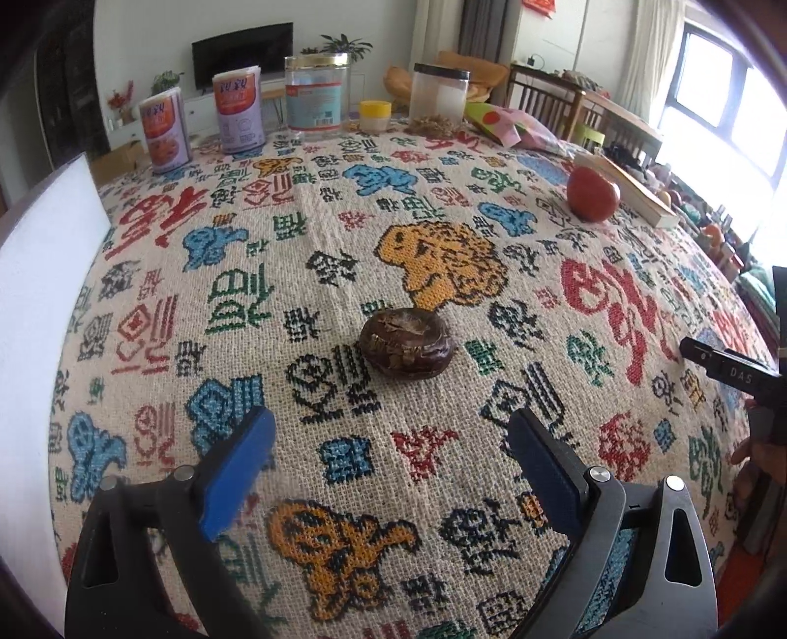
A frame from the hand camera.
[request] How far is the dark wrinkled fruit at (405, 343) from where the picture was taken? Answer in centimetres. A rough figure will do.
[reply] 13 cm
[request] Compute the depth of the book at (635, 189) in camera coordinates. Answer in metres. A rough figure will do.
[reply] 0.34 m
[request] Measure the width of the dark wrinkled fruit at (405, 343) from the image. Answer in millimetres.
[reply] 44 mm
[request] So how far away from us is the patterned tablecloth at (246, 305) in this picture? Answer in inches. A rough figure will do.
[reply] 7 in
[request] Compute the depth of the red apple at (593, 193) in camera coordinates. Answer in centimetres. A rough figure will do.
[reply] 26 cm
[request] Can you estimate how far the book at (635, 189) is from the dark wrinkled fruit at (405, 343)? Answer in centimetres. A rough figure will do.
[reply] 50 cm
